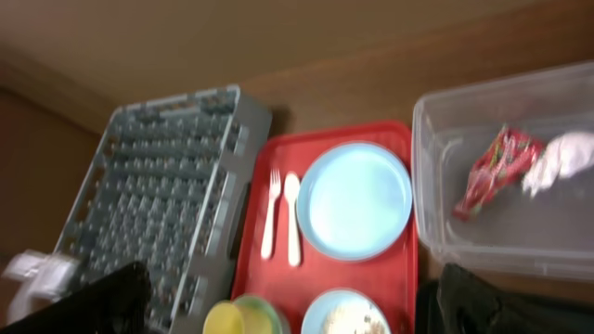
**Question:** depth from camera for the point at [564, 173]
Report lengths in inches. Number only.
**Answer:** 13

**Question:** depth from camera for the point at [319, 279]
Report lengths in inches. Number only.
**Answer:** 18

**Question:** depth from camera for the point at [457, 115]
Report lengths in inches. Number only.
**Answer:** 15

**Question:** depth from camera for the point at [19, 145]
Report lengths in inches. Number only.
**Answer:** 30

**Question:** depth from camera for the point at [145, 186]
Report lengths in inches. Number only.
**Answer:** 29

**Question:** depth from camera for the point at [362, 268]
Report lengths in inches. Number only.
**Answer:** 17

